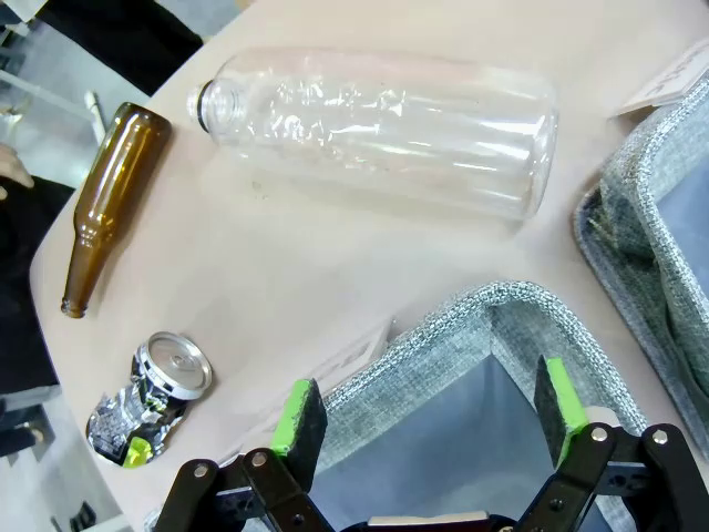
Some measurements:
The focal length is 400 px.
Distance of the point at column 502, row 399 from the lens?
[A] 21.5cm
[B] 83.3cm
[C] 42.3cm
[A]

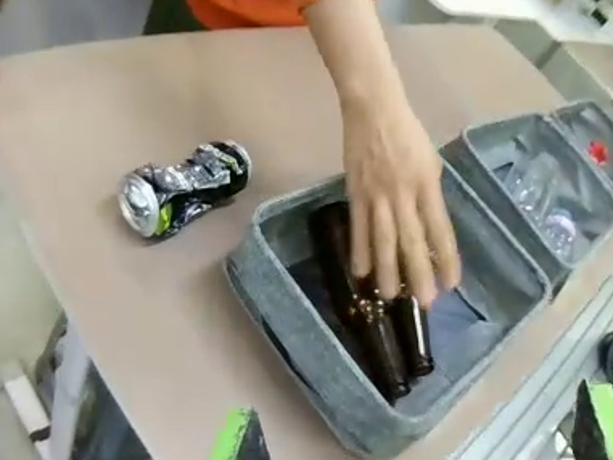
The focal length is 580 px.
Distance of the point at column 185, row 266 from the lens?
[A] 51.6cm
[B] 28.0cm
[A]

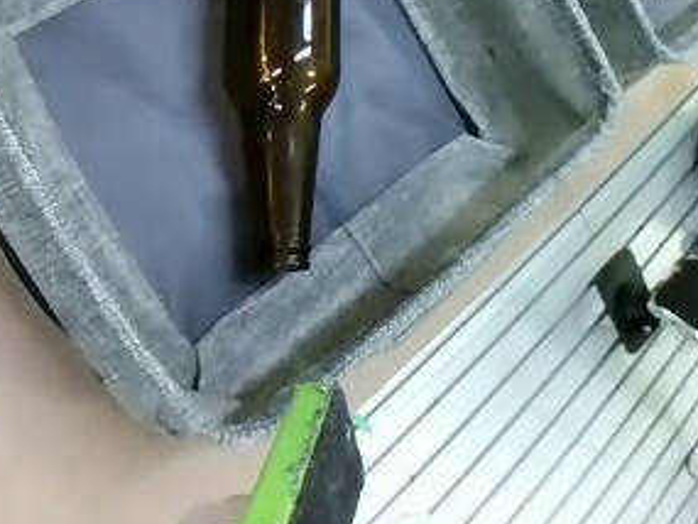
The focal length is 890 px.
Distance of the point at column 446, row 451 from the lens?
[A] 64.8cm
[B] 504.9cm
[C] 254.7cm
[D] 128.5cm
[A]

